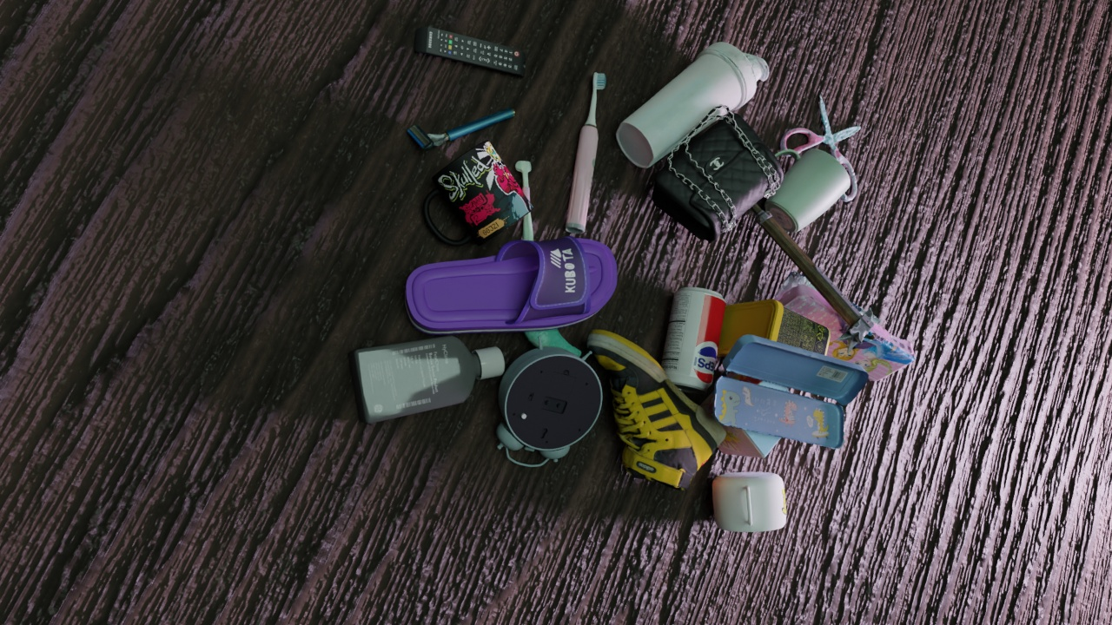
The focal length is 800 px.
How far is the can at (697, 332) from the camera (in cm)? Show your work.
Edge pixels: (703, 288), (684, 387)
True size parallel to the image plane ≈ 13.5 cm
Apparent size = √((703 - 684)² + (387 - 288)²) = 101 px
Distance from the camera = focal length × true size / apparent size = 800 × 13.5 / 101 = 106.9 cm
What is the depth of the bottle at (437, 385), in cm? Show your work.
Edge pixels: (357, 387), (504, 360)
True size parallel to the image plane ≈ 17.5 cm
Apparent size = √((504 - 357)² + (387 - 360)²) = 149 px
Distance from the camera = focal length × true size / apparent size = 800 × 17.5 / 149 = 94.0 cm
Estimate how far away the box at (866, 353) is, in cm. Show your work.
Edge pixels: (778, 289), (903, 368)
True size parallel to the image plane ≈ 21.8 cm
Apparent size = √((903 - 778)² + (368 - 289)²) = 148 px
Distance from the camera = focal length × true size / apparent size = 800 × 21.8 / 148 = 117.8 cm
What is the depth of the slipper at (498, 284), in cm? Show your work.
Edge pixels: (405, 295), (617, 278)
True size parallel to the image plane ≈ 25.2 cm
Apparent size = √((617 - 405)² + (295 - 278)²) = 213 px
Distance from the camera = focal length × true size / apparent size = 800 × 25.2 / 213 = 94.6 cm
